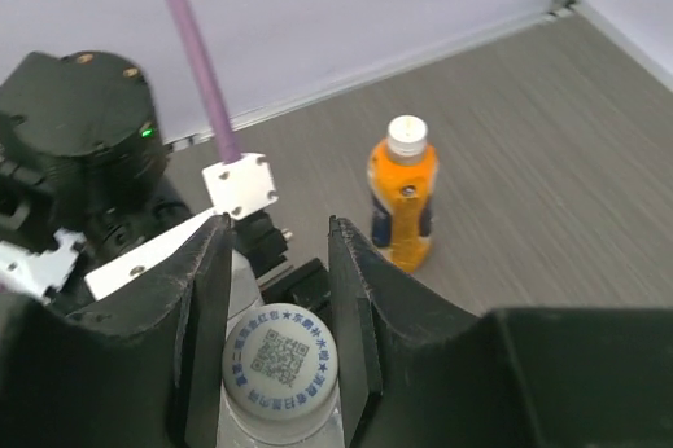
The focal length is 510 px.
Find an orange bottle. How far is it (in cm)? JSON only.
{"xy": [402, 168], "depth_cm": 42.5}
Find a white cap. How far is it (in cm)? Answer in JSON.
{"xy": [279, 355], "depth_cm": 11.2}
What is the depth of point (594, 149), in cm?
62.4
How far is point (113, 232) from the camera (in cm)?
23.9
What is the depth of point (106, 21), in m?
0.63
